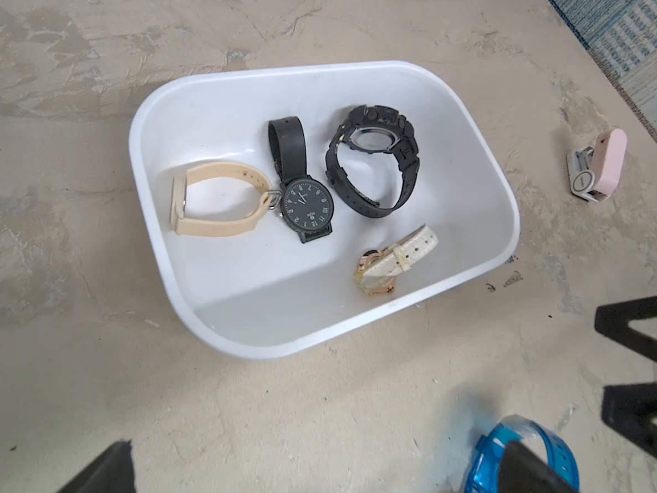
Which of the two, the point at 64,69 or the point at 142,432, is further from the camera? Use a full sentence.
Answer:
Of the point at 64,69 and the point at 142,432, the more remote from the camera is the point at 64,69.
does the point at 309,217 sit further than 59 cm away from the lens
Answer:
no
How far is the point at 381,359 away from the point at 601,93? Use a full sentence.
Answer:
As the crow flies, the point at 381,359 to the point at 601,93 is 48.2 cm.
